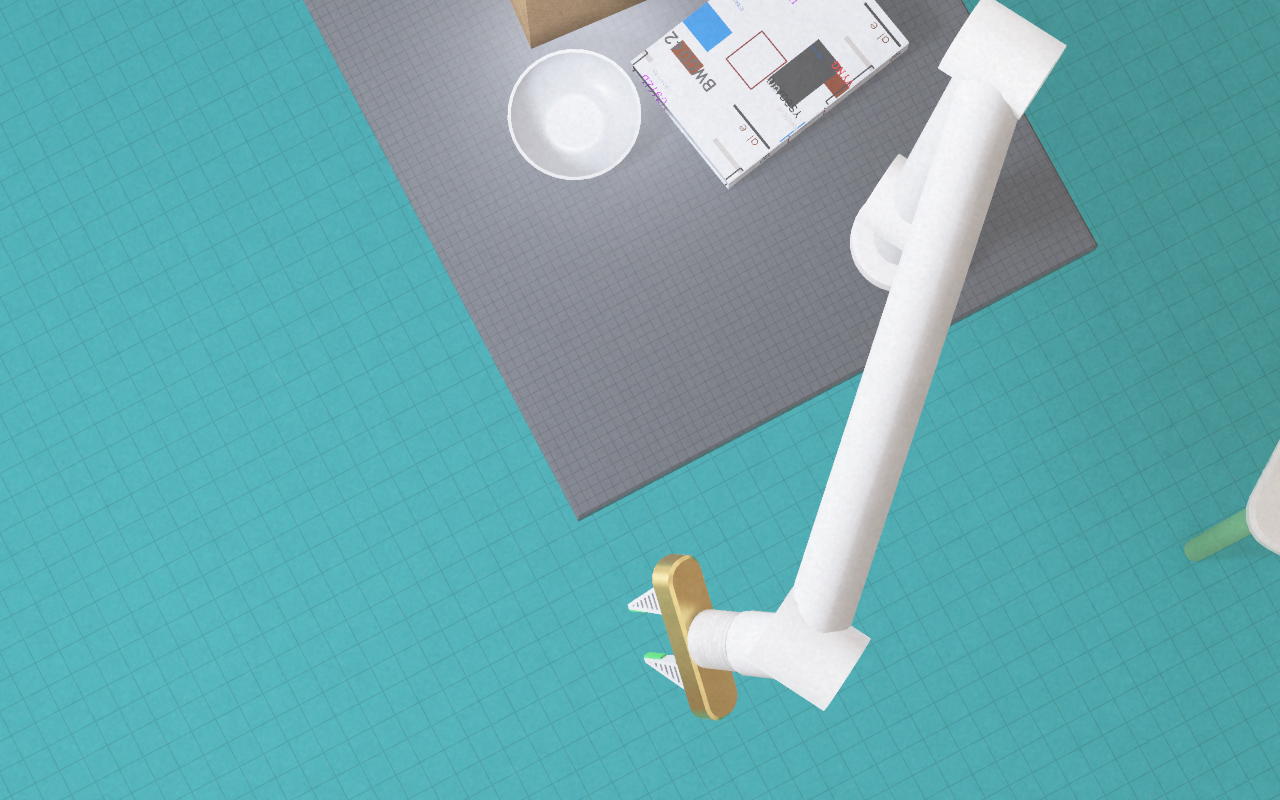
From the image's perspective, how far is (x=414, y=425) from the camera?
4225 mm

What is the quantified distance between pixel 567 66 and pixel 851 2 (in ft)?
0.921

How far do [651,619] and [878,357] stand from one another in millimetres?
1333

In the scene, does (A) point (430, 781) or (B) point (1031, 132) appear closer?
(B) point (1031, 132)

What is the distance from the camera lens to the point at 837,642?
2.933 m

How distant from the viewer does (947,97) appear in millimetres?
2951

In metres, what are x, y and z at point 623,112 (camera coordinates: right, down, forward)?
(-0.016, -0.277, 3.328)

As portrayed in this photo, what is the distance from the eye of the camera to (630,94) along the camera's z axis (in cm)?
331.7

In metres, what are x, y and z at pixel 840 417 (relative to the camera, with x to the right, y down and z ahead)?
(0.246, 0.021, 4.229)

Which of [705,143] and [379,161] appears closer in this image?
[705,143]

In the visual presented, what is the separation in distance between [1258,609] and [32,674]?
1.492 meters

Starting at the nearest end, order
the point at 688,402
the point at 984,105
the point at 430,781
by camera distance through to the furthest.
the point at 984,105
the point at 688,402
the point at 430,781

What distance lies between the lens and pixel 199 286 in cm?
424.7

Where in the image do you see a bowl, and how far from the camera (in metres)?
(574, 114), 3.335 metres

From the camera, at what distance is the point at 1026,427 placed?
4228 millimetres

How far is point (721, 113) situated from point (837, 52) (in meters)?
0.127

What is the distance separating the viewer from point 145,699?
4180mm

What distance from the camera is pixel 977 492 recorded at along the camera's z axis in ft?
13.836
